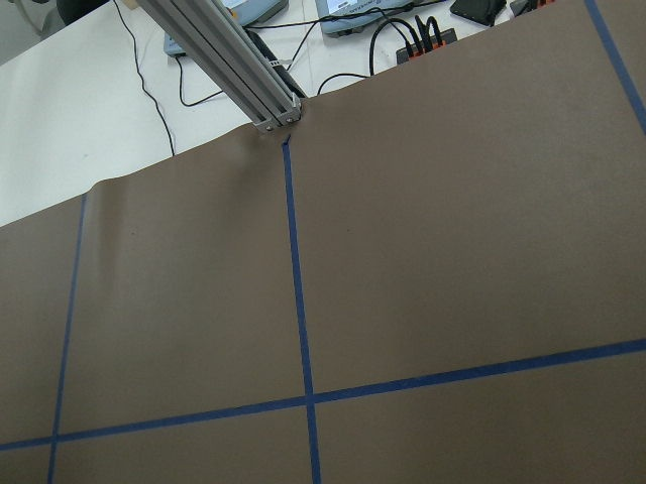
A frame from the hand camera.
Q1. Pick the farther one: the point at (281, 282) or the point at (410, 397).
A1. the point at (281, 282)

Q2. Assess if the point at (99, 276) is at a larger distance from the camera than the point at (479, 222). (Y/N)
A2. Y

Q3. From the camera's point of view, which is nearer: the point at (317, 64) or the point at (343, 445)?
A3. the point at (343, 445)

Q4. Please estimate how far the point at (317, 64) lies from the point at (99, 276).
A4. 50.8 centimetres

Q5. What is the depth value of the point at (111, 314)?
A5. 68.4 centimetres

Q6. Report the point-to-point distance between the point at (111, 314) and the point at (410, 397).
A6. 45.6 centimetres

